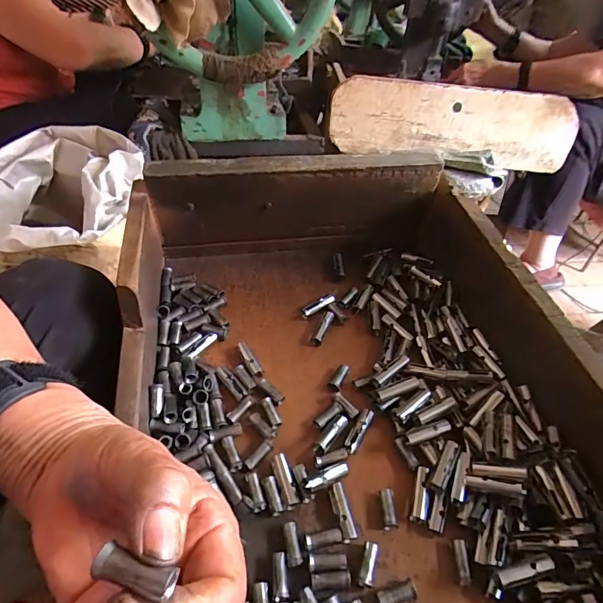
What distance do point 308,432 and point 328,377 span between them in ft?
0.185

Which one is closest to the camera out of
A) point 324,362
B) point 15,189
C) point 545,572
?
point 545,572

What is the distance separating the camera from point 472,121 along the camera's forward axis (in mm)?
931

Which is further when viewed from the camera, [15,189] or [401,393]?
[15,189]

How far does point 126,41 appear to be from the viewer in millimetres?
901

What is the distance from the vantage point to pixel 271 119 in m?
0.893

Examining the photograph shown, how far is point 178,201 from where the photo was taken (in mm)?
415

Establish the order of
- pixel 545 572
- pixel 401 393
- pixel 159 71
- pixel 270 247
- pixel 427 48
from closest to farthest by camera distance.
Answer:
pixel 545 572
pixel 401 393
pixel 270 247
pixel 159 71
pixel 427 48

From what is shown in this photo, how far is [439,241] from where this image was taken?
19.13 inches

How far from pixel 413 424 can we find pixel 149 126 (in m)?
0.796

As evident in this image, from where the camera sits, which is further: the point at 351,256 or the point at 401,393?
the point at 351,256

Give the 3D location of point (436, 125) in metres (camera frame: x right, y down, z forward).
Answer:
(0.307, -0.401, 0.933)

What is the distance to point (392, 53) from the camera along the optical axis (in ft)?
5.580

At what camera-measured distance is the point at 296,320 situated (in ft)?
1.374

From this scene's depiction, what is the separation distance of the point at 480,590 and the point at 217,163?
0.405 meters

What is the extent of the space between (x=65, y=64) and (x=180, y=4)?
329 millimetres

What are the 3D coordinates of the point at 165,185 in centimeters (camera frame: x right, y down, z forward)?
(-13.2, -11.3, 39.9)

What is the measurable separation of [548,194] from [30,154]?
1.224m

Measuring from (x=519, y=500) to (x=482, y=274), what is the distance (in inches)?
11.09

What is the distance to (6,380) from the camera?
0.224m

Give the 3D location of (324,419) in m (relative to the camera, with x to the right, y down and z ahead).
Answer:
(0.019, 0.096, 0.336)

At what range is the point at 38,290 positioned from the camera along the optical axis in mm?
326

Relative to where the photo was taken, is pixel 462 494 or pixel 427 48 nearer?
pixel 462 494
